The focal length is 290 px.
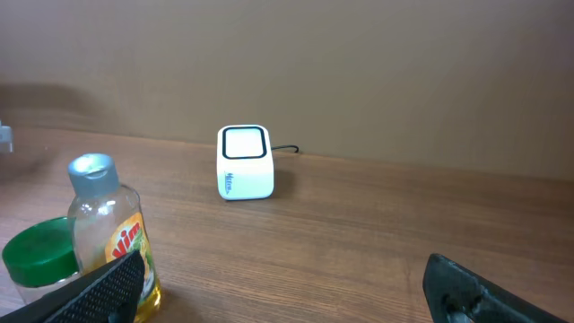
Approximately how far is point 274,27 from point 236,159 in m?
0.27

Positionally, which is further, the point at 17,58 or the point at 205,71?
the point at 17,58

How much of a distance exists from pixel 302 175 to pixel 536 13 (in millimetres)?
462

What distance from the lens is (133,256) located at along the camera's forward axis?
90 millimetres

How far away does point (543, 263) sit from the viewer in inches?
14.29

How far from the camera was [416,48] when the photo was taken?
517mm

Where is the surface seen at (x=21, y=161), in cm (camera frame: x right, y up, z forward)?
(-54.1, -0.1, 59.2)

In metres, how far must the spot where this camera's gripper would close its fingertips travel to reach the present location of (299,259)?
0.28

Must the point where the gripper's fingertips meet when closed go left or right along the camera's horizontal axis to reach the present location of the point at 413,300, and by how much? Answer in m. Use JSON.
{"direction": "right", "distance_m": 0.139}

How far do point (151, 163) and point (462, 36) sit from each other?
62.5cm

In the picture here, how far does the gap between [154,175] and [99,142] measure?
253mm

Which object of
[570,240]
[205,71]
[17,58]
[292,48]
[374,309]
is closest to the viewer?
[374,309]

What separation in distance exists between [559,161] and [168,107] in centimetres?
81.5

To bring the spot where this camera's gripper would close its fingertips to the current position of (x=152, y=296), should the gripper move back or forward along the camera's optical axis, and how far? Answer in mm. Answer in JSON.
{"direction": "forward", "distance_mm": 189}

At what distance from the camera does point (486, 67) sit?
50.7 centimetres

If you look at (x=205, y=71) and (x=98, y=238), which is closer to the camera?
(x=98, y=238)

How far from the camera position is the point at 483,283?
7.1cm

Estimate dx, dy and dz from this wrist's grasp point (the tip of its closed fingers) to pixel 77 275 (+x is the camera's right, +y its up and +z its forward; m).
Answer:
(-0.180, -0.066, 0.157)

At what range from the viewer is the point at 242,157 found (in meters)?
0.47

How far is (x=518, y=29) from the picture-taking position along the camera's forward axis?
47.4 cm

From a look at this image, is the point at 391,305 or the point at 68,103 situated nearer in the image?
the point at 391,305

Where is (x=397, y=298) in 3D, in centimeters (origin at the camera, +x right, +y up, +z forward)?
(12.2, -14.8, 31.0)

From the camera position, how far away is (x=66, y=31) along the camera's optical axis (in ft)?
2.10

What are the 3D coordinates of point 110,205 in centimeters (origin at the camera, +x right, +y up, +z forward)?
(-13.8, -3.5, 23.0)

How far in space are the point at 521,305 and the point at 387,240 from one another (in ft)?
1.16

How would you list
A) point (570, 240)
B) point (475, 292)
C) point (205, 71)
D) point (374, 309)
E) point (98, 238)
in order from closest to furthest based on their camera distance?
point (475, 292)
point (98, 238)
point (374, 309)
point (570, 240)
point (205, 71)

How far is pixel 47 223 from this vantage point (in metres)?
0.28
